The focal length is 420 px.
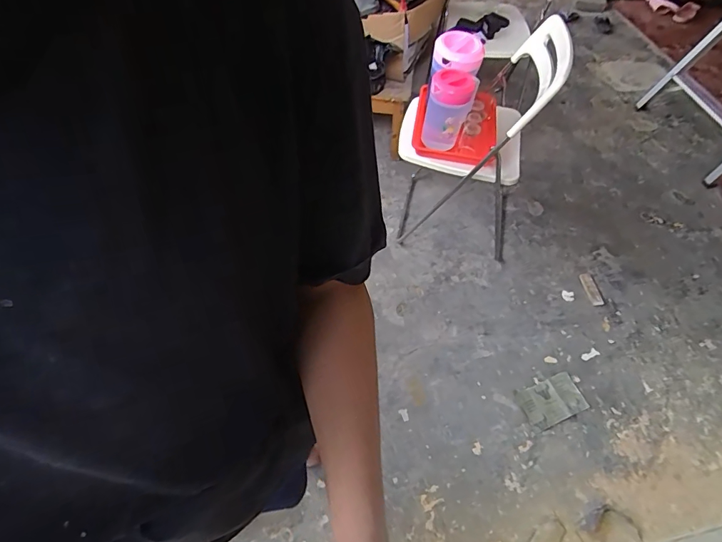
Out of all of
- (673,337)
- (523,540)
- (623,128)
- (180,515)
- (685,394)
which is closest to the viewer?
(180,515)

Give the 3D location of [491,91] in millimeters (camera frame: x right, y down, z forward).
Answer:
(471, -648, 1521)

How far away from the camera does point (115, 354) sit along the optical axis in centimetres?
22.5

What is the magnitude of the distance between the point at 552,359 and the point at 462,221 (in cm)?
69.5

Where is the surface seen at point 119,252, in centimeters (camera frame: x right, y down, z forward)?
(-11.4, -0.9, 19.9)

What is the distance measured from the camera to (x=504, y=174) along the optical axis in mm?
1369

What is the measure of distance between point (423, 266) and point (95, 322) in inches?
60.21

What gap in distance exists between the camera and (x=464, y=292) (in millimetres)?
1652

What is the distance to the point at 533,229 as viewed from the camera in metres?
1.84

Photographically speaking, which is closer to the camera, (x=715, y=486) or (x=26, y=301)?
(x=26, y=301)

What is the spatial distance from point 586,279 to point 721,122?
126.1cm

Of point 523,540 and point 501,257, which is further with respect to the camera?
point 501,257

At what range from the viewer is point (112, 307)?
0.21m

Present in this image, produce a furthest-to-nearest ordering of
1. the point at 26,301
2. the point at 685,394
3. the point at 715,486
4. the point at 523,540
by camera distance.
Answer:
the point at 685,394 > the point at 715,486 > the point at 523,540 > the point at 26,301

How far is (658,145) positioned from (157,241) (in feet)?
8.43

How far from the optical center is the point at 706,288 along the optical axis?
1.75m

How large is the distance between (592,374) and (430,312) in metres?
0.59

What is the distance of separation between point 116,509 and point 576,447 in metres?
1.42

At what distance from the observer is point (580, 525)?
3.965ft

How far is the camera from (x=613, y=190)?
6.637 feet

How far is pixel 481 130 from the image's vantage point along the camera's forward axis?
1442mm

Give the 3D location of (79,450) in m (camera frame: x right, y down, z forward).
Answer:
(-0.160, 0.102, 0.240)
